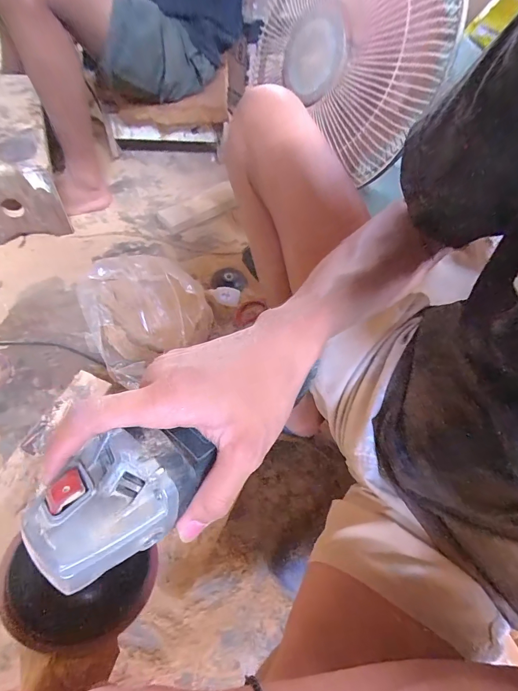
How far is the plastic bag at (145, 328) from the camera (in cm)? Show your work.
Edge pixels: (104, 258), (168, 352)
Real size ≈ 25.4 cm
Size in pixels = √((168 − 104)² + (352 − 258)²) = 114 px
Focal length ≈ 340 px
Depth = focal length × real size ÷ size in pixels = 340 × 25.4 ÷ 114 = 75.8 cm
